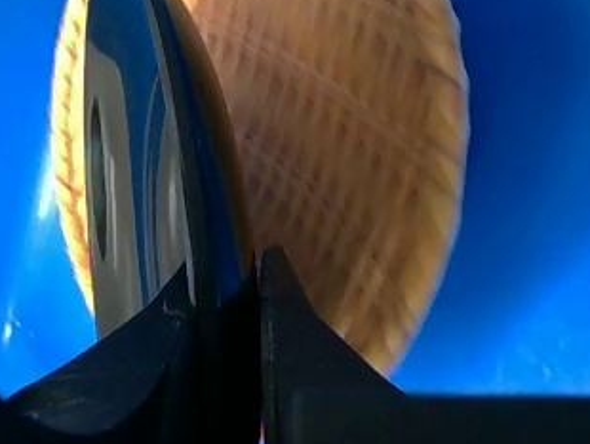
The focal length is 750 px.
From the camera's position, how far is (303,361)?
89 millimetres

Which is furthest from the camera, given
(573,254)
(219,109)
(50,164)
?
(50,164)

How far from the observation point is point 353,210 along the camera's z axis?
19.1 centimetres

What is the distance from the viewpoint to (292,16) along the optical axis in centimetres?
20.0

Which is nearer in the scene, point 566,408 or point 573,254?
point 566,408

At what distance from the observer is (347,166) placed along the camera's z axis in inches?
7.52

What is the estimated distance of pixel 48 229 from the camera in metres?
0.34

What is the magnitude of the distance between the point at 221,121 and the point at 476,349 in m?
0.10

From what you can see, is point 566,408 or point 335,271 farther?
point 335,271

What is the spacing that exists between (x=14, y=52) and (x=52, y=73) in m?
0.02

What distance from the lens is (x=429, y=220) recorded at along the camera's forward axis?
0.563 ft

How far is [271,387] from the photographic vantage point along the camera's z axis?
8.1 cm

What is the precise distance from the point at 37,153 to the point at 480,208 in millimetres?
210

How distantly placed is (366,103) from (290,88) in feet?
0.09

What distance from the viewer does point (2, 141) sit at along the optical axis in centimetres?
31.3

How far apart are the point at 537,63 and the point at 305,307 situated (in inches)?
4.18

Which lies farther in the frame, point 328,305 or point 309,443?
point 328,305

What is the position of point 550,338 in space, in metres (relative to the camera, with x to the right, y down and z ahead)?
(0.063, 0.028, 0.188)

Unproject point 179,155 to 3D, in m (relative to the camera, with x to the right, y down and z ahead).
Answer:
(-0.020, -0.012, 0.127)

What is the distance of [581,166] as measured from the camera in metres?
0.18

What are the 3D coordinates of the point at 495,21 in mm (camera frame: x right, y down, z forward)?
(51, -51, 187)

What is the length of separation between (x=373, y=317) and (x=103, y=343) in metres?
0.10

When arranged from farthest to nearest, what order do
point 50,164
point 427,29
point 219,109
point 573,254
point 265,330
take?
point 50,164
point 573,254
point 427,29
point 219,109
point 265,330
